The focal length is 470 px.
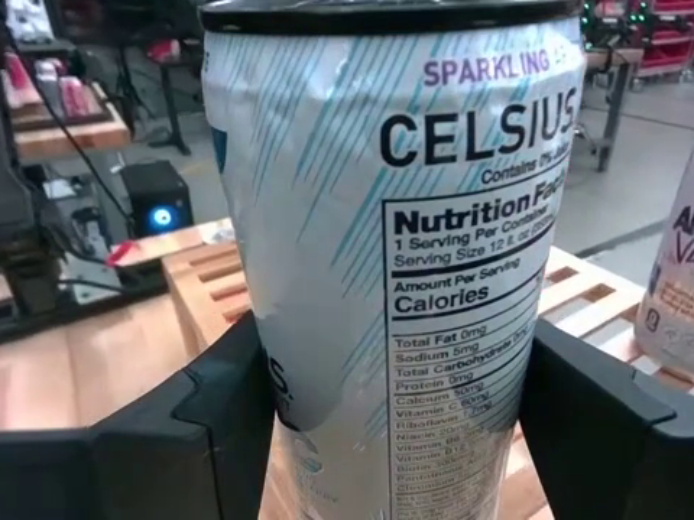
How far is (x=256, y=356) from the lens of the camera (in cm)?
8.3

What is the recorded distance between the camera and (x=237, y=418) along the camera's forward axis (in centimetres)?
7.1

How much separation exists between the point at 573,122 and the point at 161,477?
6.6 centimetres

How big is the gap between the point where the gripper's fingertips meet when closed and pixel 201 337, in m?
0.20

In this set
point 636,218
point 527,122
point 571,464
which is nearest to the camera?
point 527,122

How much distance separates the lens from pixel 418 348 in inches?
2.69

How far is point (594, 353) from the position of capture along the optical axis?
80mm

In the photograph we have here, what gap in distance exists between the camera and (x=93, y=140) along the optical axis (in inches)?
55.39

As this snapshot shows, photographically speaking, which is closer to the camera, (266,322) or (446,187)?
(446,187)

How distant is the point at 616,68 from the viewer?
3.15 metres

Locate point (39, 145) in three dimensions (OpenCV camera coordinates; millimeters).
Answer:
(-873, -327, 1345)

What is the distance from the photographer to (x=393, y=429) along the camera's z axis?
7.6 cm

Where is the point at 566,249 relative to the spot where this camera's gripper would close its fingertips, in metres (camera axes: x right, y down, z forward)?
(1.130, -0.074, 2.301)

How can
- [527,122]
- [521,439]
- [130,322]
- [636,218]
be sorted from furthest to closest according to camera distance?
[636,218] > [130,322] > [521,439] > [527,122]

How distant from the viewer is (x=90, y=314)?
0.58m

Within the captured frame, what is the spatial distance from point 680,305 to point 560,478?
0.18m

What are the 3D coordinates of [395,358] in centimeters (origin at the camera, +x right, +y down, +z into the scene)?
(0.7, 1.5, 6.9)

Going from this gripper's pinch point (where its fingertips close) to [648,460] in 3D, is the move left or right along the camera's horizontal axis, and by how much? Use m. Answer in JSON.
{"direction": "right", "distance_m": 0.025}

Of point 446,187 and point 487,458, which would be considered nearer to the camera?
point 446,187

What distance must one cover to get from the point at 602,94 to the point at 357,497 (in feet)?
17.30

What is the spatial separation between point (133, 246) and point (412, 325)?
752 millimetres

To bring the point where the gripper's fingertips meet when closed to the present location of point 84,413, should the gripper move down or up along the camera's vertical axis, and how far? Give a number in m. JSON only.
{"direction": "down", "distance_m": 0.127}

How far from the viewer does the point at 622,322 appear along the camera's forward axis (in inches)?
10.68

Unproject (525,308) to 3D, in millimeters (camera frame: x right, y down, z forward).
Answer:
(28, 8, 73)

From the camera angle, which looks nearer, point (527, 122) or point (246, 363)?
point (527, 122)

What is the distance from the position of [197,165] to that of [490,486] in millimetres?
4022

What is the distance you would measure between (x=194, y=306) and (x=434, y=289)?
0.854 feet
